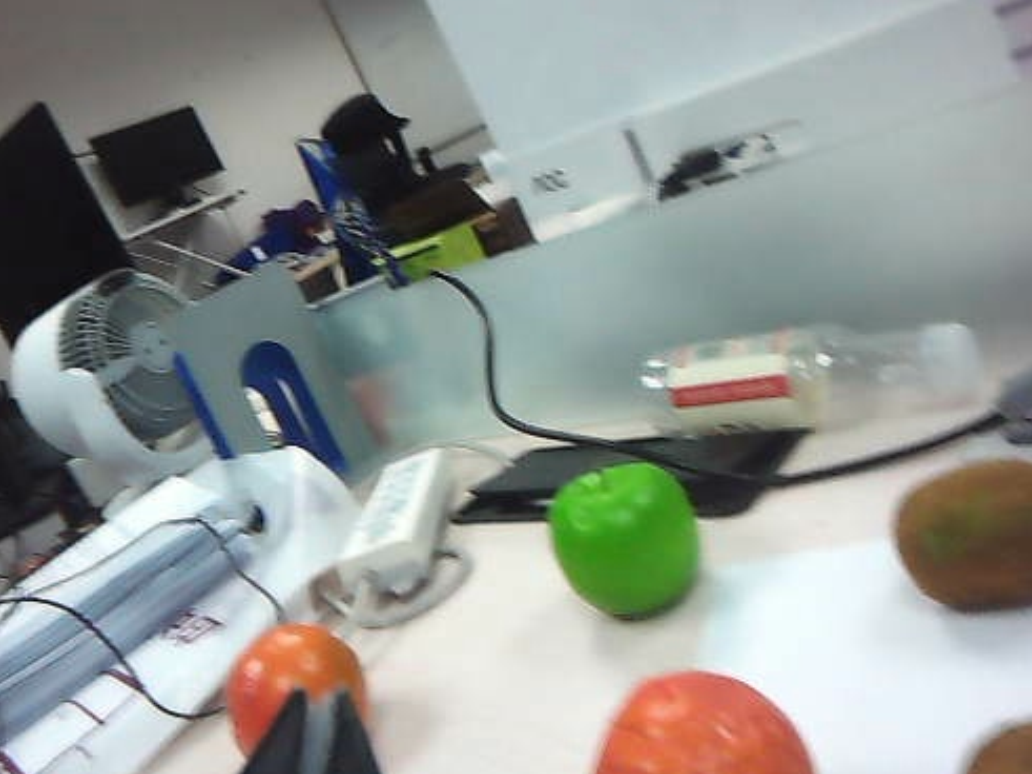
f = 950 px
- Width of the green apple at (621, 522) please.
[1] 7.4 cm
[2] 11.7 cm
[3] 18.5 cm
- 1
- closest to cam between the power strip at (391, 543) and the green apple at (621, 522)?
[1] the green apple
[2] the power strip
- 1
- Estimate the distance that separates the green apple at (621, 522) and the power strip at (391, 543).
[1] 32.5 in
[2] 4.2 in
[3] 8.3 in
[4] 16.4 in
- 3
